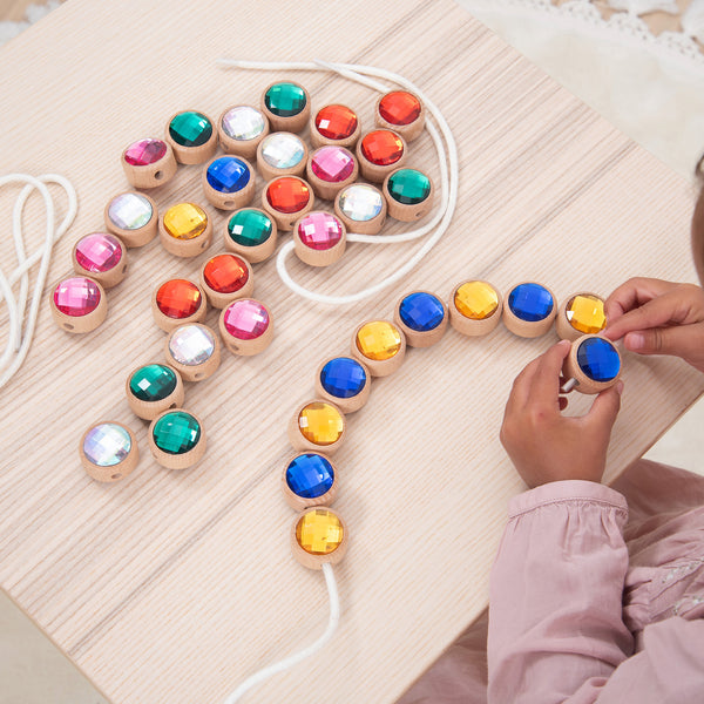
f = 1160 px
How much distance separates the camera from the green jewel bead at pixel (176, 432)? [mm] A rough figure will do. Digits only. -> 628
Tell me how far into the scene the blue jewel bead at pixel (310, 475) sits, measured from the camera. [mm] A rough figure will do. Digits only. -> 627
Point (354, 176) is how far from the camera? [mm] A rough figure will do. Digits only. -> 698
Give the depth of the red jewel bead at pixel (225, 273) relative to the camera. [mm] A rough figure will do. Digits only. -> 661
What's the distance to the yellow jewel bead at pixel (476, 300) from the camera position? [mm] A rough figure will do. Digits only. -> 665
